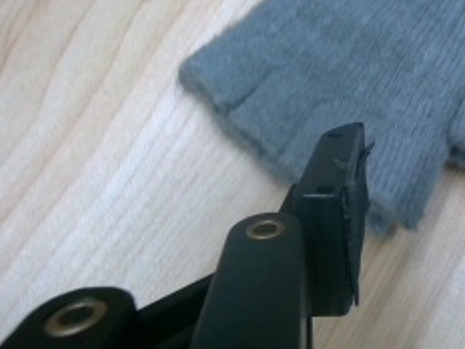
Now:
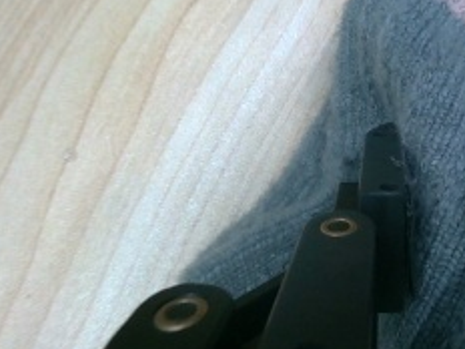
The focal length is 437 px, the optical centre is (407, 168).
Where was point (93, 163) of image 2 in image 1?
[164, 4]
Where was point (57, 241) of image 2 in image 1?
[131, 54]
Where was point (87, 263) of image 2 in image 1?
[155, 71]
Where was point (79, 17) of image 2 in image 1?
out of view
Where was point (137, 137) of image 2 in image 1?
out of view
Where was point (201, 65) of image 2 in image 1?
out of view
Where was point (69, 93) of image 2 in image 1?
out of view
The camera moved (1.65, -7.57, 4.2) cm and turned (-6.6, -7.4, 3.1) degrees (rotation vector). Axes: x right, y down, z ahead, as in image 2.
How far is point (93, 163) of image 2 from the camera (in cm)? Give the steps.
In image 1: (164, 4)
Lens distortion: small
With the camera's turn undone = (164, 4) rotated by (6.6, 7.4, -3.1) degrees = (214, -32)
Disparity in y = -32 - 163 = -195 px
Pixels from centre = -32 - 168 = -200 px
Depth = (focal length * move down - pixels from centre * move ahead) / disparity = (437 * (-7.57) - (-200) * 4.2) / (-195) = (-3308.09 - (-840)) / (-195) = -2468.09 / (-195) = 12.7 cm
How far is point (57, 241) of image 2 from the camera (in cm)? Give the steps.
In image 1: (131, 54)
Lens distortion: small
With the camera's turn undone = (131, 54) rotated by (6.6, 7.4, -3.1) degrees = (190, 22)
Disparity in y = 22 - 241 = -219 px
Pixels from centre = 22 - 168 = -146 px
Depth = (focal length * move down - pixels from centre * move ahead) / disparity = (437 * (-7.57) - (-146) * 4.2) / (-219) = (-3308.09 - (-613.2)) / (-219) = -2694.89 / (-219) = 12.3 cm
